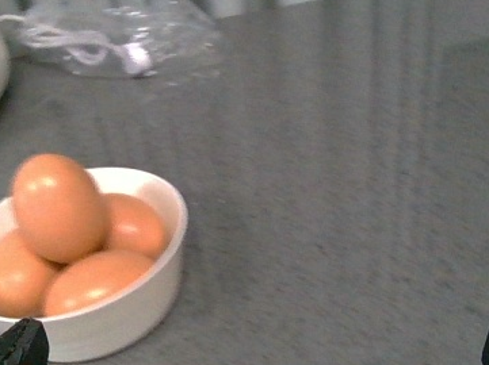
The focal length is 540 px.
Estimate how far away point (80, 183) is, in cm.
24.6
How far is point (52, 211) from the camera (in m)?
0.240
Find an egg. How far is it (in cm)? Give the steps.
Location: (60, 207)
Endpoints: (31, 158), (84, 256)
Span in the image = sqrt((84 - 31)^2 + (256 - 158)^2) = 111 px
Physical span: about 5.1 cm
Depth = focal length * physical span / span in the image = 540 * 5.1 / 111 = 24.8 cm
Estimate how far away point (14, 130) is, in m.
0.484
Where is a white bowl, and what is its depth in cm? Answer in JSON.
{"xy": [95, 331], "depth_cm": 23.1}
